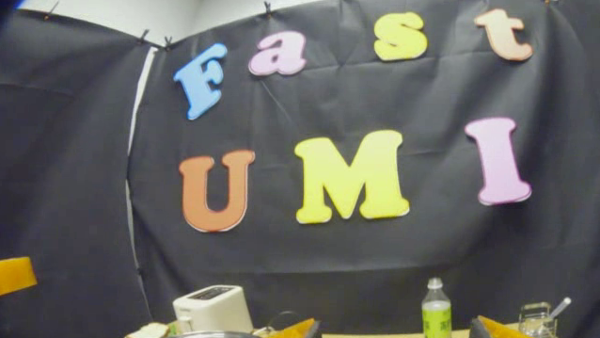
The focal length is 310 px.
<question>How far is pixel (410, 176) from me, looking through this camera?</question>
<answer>850 millimeters.</answer>
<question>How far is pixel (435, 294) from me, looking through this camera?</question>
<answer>520 millimeters.</answer>
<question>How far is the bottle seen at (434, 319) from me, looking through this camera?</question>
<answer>494 millimeters.</answer>
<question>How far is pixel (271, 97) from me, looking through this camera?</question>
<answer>1097 millimeters.</answer>
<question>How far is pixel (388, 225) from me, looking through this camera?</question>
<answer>849 millimeters.</answer>
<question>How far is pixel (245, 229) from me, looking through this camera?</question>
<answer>1021 millimeters.</answer>
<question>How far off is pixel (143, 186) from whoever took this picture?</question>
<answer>1177 millimeters.</answer>
